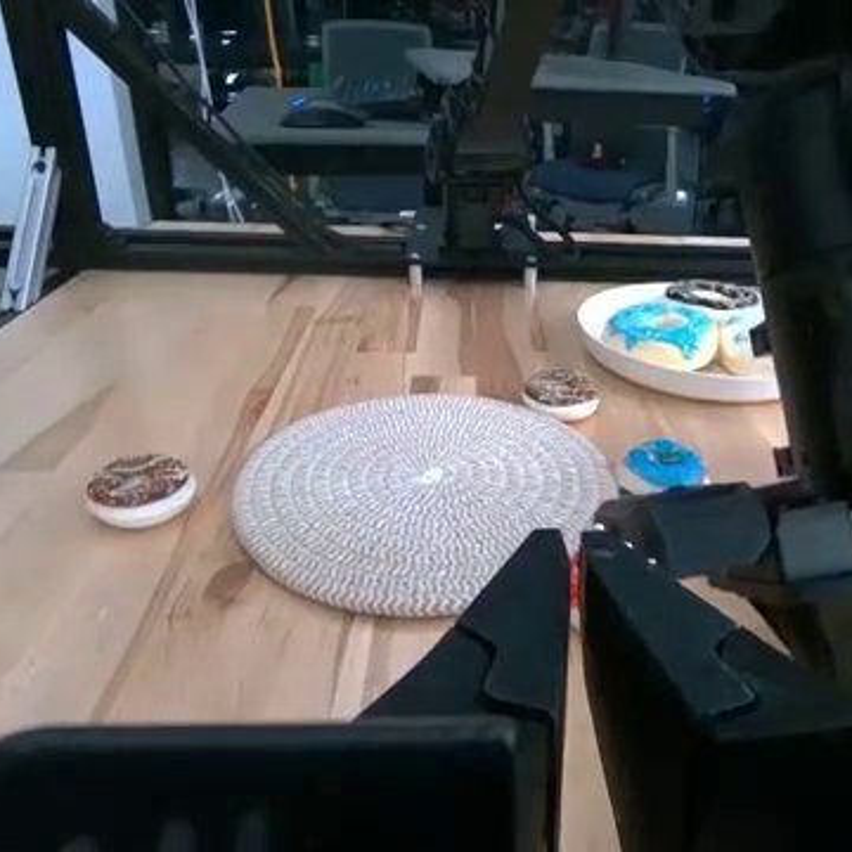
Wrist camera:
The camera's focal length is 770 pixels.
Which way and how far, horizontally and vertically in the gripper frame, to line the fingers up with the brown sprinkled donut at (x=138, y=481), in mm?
left: 191, down: 99
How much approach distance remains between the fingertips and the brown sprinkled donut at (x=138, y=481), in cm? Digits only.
24.4
